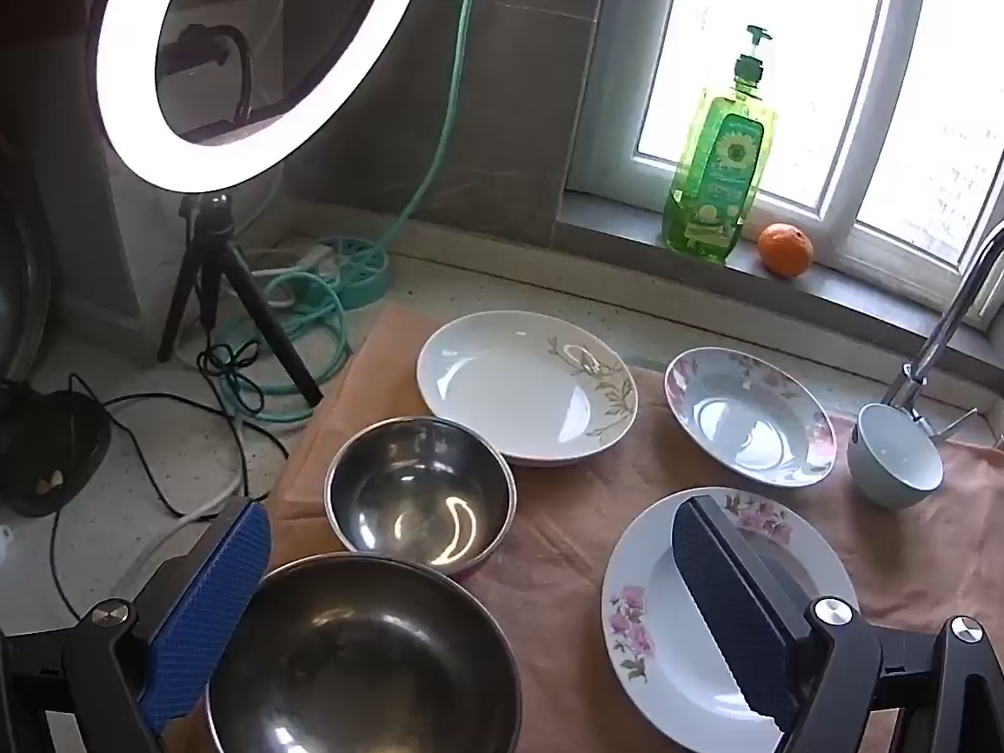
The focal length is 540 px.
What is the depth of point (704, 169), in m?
0.523
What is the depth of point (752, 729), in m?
0.224
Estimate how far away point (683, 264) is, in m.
0.604
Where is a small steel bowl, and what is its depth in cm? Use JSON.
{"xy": [418, 489], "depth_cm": 33.9}
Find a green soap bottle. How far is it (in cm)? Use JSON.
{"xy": [717, 176], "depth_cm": 52.3}
